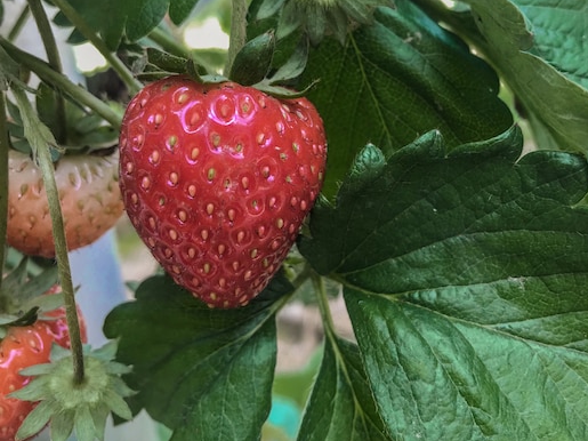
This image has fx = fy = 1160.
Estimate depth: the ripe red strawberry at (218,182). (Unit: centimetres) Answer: Estimated at 18.4 centimetres.
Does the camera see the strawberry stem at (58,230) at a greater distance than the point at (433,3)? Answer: no
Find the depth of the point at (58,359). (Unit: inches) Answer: 7.9 inches from the camera.
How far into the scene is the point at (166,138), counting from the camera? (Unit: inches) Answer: Approximately 7.3 inches.
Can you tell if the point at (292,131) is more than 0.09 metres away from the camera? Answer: yes
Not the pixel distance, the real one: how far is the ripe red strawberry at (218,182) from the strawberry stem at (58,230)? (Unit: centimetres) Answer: About 2.7 centimetres apart.
